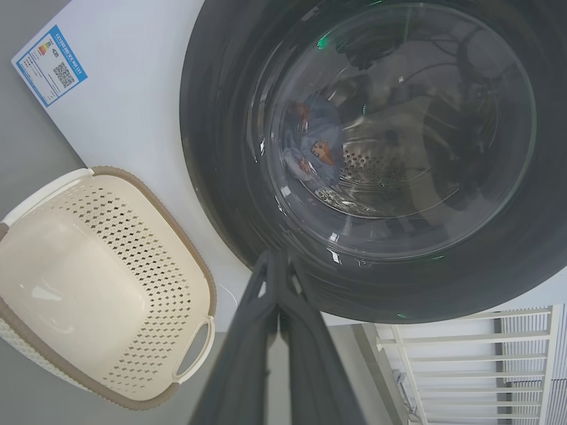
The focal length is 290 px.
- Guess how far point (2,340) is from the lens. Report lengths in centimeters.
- 31.6cm.
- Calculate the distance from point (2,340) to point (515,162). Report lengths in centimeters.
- 59.2cm.
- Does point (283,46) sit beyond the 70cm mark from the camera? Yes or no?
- No.
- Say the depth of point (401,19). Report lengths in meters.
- 0.265m.
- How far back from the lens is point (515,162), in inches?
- 11.3in.
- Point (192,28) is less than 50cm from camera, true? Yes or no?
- Yes.
